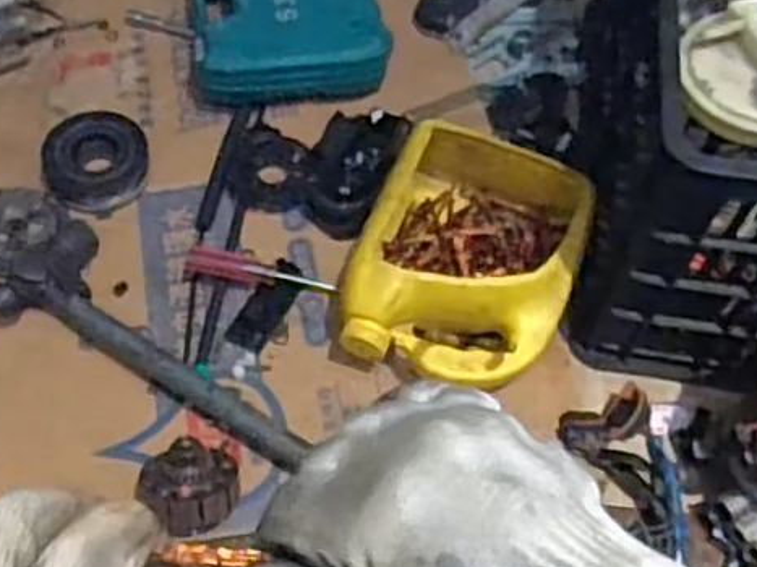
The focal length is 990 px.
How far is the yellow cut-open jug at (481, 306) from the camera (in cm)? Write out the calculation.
Edges: (504, 141), (420, 377)
True size ≈ 21.8 cm
Size in the image = √((504 - 420)² + (377 - 141)²) = 251 px
Distance = focal length × true size / size in the image = 990 × 21.8 / 251 = 86.0 cm
